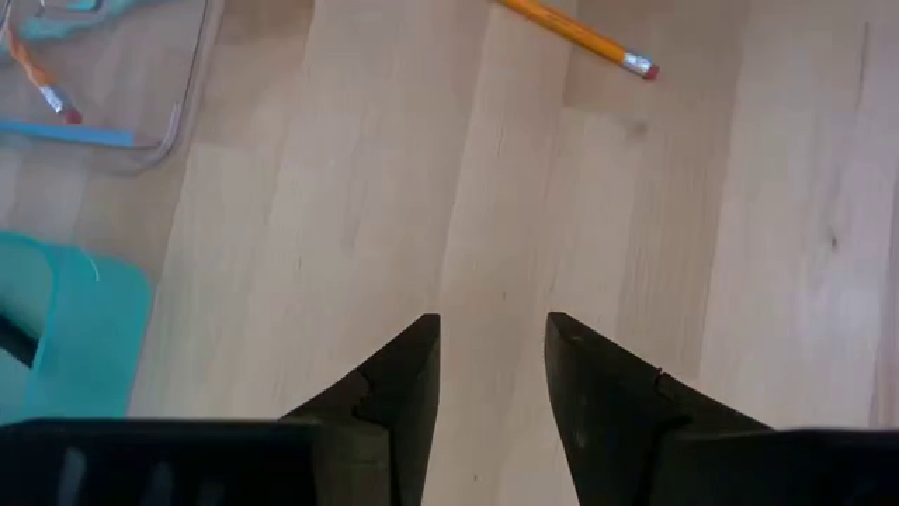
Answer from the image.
**The teal bin near [76, 295] would vanish from the frame earliest under a pan in which direction, right or left?**
Right.

**If you cut the photo in half but wanted to keep the teal bin near [76, 295], which half would you keep, right or left?**
Left.

